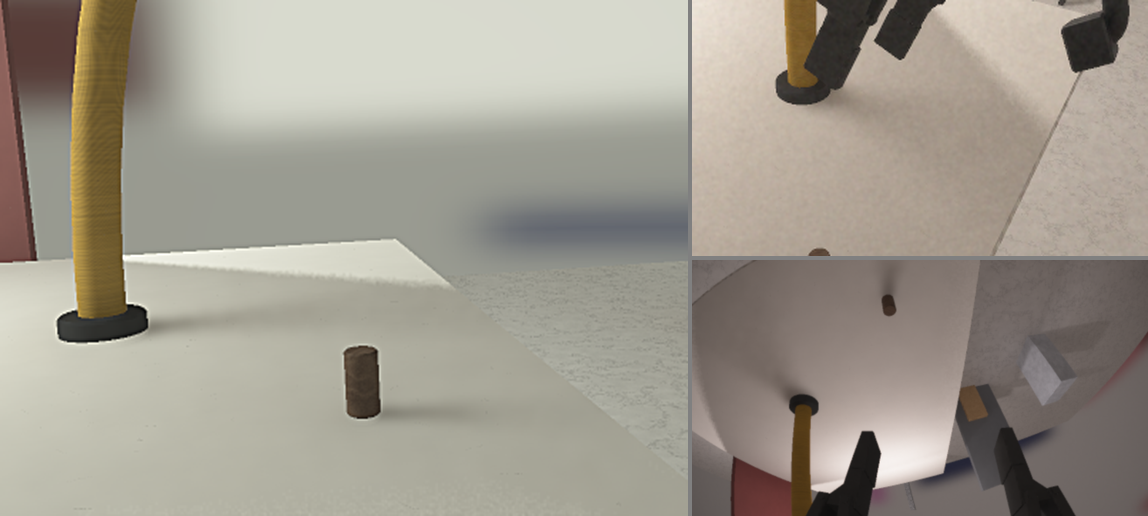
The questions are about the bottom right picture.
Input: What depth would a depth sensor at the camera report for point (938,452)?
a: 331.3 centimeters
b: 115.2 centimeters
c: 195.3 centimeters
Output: b
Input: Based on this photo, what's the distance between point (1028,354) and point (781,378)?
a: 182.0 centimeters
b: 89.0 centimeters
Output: a
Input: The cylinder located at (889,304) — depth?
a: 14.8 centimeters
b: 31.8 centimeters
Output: b
